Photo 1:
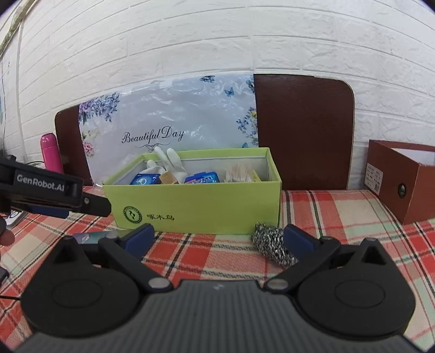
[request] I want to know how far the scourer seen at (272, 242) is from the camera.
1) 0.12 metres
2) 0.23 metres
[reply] 2)
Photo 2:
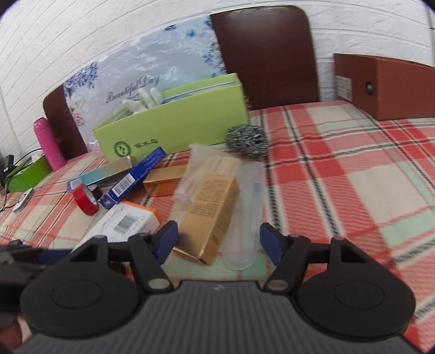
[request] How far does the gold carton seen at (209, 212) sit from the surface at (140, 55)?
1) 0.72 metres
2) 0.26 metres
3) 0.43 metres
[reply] 3)
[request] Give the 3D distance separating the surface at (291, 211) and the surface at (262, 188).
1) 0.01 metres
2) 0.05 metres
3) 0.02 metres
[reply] 2)
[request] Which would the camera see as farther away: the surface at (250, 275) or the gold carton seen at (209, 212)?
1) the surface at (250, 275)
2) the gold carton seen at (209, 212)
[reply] 2)
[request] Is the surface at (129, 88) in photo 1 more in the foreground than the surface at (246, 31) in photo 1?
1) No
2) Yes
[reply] 1)
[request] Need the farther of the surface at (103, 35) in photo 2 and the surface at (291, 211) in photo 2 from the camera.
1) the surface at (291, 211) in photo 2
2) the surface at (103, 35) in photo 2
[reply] 2)
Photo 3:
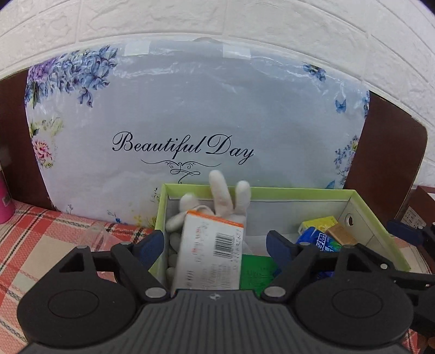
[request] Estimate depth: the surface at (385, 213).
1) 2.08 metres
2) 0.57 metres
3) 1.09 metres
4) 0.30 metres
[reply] 4)
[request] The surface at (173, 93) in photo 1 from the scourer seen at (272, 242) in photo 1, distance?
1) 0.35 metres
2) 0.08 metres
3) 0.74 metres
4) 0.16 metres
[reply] 1)
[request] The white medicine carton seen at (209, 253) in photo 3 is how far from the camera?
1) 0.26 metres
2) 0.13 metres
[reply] 2)
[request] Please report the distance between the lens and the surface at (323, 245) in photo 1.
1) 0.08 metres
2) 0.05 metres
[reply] 1)
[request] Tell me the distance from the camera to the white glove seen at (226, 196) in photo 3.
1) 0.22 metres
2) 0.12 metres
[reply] 1)
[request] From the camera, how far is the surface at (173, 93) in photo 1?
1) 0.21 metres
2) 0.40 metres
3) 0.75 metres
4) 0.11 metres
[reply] 2)
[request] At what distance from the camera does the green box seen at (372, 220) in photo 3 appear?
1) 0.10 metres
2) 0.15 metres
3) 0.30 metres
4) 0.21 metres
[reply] 4)
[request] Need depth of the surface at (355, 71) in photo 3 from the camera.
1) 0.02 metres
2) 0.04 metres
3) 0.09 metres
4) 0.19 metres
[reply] 4)
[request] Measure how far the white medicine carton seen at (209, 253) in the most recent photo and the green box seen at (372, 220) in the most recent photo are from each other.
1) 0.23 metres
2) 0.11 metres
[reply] 1)
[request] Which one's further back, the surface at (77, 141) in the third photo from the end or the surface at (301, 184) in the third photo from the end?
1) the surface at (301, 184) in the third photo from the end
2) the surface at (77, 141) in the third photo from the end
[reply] 2)
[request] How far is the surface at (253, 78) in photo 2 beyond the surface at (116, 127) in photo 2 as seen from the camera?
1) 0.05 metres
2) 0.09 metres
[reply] 2)
